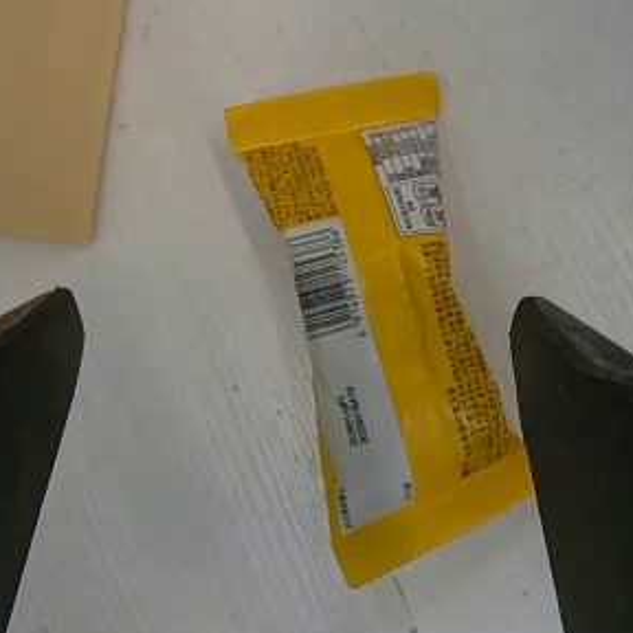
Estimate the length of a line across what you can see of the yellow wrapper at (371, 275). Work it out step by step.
True size ~ 13.4 cm
Endpoints: (328, 91), (436, 545)
Apparent size = sqrt((436 - 328)**2 + (545 - 91)**2) = 467 px
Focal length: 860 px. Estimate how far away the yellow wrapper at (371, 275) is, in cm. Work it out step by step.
Depth = focal length * true size / apparent size = 860 * 13.4 / 467 = 24.7 cm
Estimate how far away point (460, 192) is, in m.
0.265
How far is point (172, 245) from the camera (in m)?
0.284
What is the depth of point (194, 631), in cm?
26.9
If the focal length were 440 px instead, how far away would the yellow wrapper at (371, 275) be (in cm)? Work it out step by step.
Depth = focal length * true size / apparent size = 440 * 13.4 / 467 = 12.6 cm
